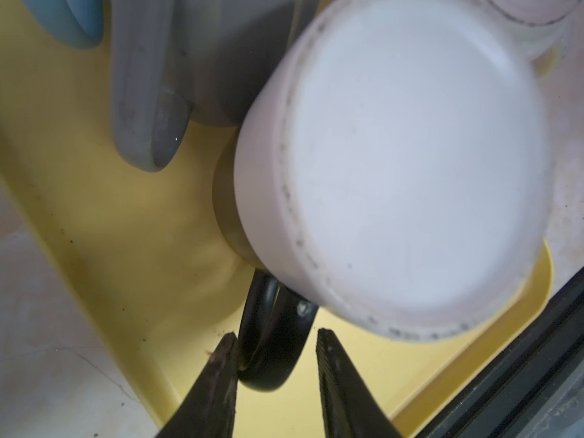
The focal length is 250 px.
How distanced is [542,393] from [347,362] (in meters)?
0.26

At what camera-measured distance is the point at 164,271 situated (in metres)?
0.13

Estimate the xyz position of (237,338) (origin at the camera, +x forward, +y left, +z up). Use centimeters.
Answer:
(9.3, 2.1, -4.2)

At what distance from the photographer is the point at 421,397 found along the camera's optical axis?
179 mm

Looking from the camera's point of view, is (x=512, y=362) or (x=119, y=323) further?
(x=512, y=362)

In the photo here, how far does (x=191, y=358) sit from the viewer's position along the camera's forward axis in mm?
132

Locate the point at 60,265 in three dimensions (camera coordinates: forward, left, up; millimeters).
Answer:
(105, 105, -20)

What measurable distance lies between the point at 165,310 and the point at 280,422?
0.09m

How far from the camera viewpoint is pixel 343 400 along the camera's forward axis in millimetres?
65

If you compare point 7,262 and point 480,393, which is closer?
point 7,262

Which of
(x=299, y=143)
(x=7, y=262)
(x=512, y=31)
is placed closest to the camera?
(x=299, y=143)

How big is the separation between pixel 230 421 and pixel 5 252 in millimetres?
126

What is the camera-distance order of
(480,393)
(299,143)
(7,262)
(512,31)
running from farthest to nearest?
(480,393) → (7,262) → (512,31) → (299,143)

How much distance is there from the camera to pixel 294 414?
152 mm

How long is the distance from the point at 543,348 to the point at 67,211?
1.157ft

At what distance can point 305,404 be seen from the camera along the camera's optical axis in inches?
6.08

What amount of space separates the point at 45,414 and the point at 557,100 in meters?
0.40

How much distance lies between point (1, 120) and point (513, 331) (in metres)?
0.33

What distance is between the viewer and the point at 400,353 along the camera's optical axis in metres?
0.18

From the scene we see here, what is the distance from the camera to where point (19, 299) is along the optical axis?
109 millimetres

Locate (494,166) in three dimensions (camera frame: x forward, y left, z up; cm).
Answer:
(5.4, -4.2, 1.0)

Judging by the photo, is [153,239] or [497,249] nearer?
[497,249]

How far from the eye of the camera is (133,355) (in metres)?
0.12
